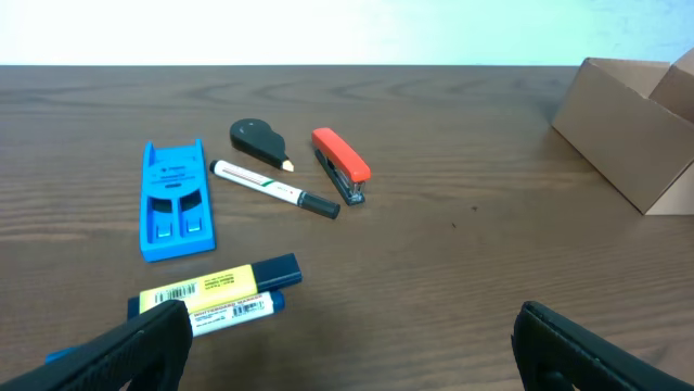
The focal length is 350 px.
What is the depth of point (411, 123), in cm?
47.7
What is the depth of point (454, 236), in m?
0.328
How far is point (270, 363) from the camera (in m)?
0.225
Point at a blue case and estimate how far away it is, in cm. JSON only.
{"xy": [177, 229], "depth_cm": 27.6}
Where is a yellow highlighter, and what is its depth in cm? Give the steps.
Position in the image: (218, 288)
Edges: (128, 311), (298, 268)
Size in pixels = √((298 − 128)² + (311 − 268)²) = 175 px
Physical size ≈ 11.5 cm
Distance from the camera = focal length × physical size ÷ size in pixels = 350 × 11.5 ÷ 175 = 23.0 cm
